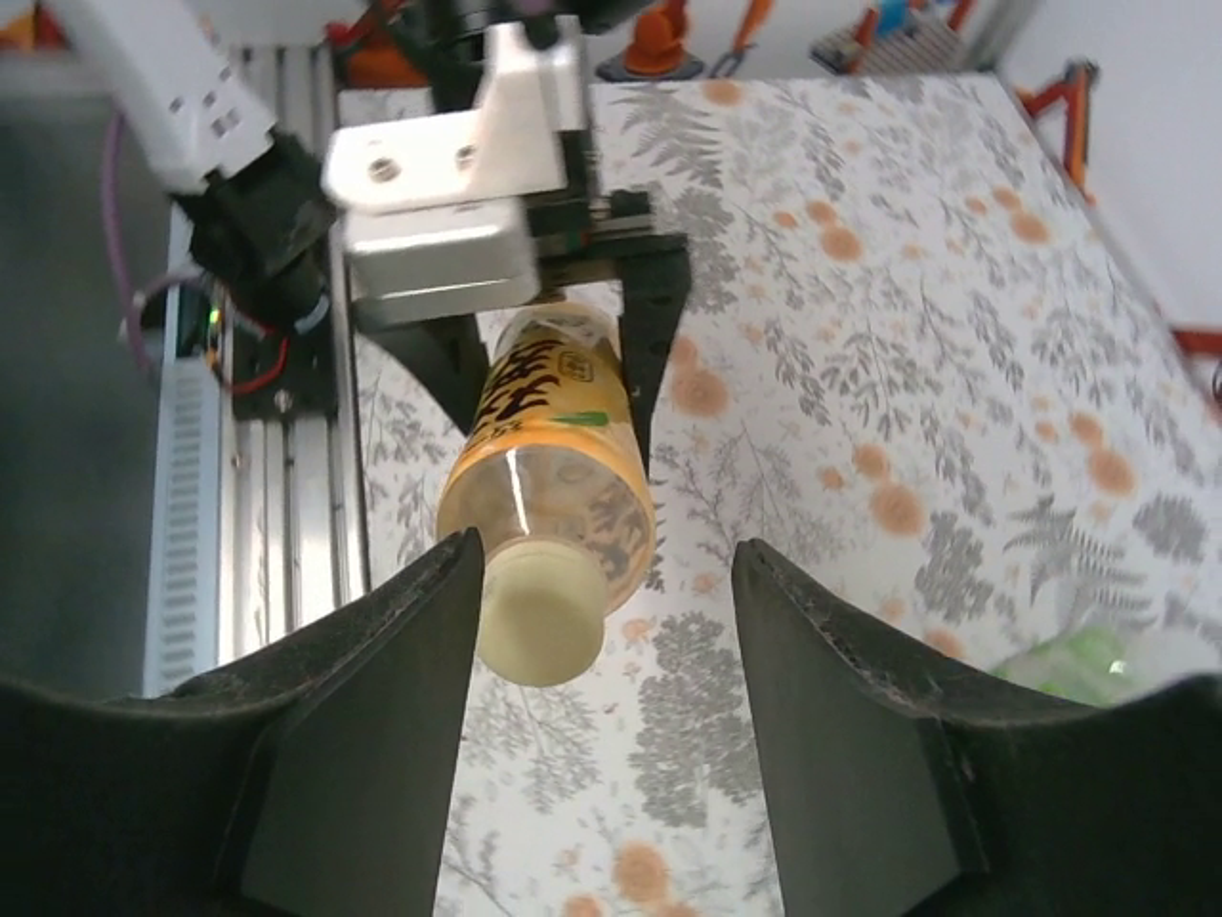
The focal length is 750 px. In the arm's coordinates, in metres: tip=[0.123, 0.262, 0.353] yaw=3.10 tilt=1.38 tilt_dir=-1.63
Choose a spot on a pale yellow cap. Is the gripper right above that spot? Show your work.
Pale yellow cap: at (541, 616)
Where the gripper would land: (593, 590)
Error right in the image: about -0.012 m
Error up in the image: about -0.005 m
Image right, in the arm's axes = (cos(yaw), sin(yaw)) = (cos(3.10), sin(3.10)) = (-0.999, 0.042)
Image up, in the arm's axes = (-sin(yaw), cos(yaw)) = (-0.042, -0.999)
Move = error right * image right + error up * image up = -0.012 * (-0.999, 0.042) + (-0.005) * (-0.042, -0.999) = (0.012, 0.004) m
New position = tip + move = (0.123, 0.262) + (0.012, 0.004) = (0.135, 0.266) m
Length of the move = sqrt(0.012^2 + 0.004^2) = 0.013 m
Lined up (within 0.02 m)? 0.013 < 0.02, so yes
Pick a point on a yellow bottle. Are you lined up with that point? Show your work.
Yellow bottle: at (550, 449)
Where the gripper would land: (593, 590)
Error right in the image: about -0.012 m
Error up in the image: about 0.040 m
Image right, in the arm's axes = (cos(yaw), sin(yaw)) = (cos(3.10), sin(3.10)) = (-0.999, 0.042)
Image up, in the arm's axes = (-sin(yaw), cos(yaw)) = (-0.042, -0.999)
Move = error right * image right + error up * image up = -0.012 * (-0.999, 0.042) + 0.040 * (-0.042, -0.999) = (0.010, -0.040) m
New position = tip + move = (0.123, 0.262) + (0.010, -0.040) = (0.133, 0.222) m
Length of the move = sqrt(0.010^2 + (-0.040)^2) = 0.041 m
Lined up (within 0.02 m)? 0.041 >= 0.02, so no
